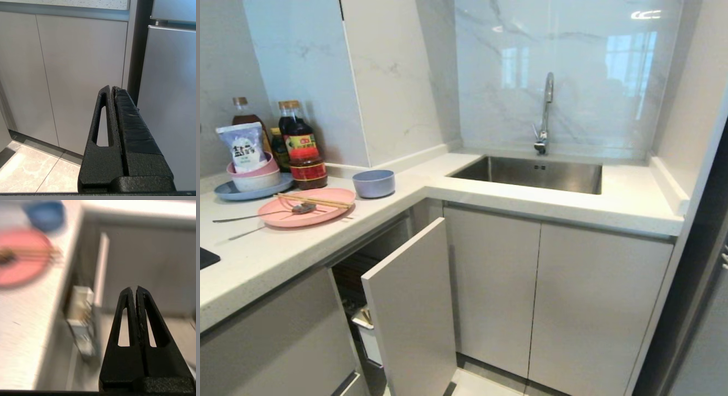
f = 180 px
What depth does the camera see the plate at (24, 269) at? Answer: 463 millimeters
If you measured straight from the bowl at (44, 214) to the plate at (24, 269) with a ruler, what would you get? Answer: 211 millimeters
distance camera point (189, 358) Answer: 1109 millimeters
